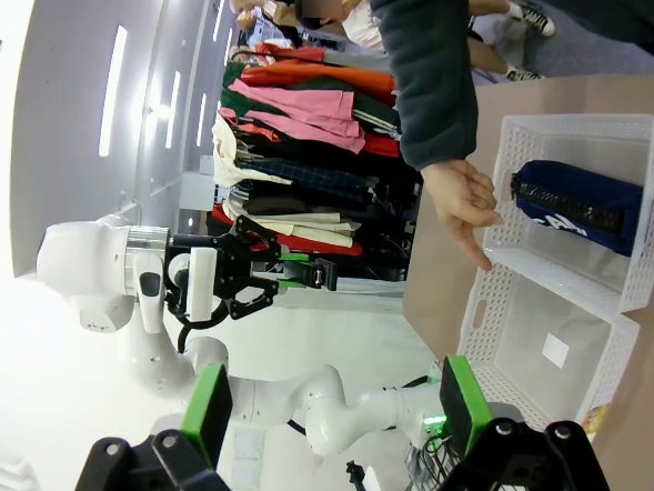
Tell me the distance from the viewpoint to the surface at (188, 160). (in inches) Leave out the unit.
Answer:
233.3
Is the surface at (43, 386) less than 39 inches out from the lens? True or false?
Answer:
False
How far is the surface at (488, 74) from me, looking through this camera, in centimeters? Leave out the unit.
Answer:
203.6
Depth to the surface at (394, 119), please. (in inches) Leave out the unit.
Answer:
73.4
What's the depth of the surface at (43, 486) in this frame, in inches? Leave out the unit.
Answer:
78.0
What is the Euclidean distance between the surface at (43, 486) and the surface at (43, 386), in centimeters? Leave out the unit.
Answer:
100.8
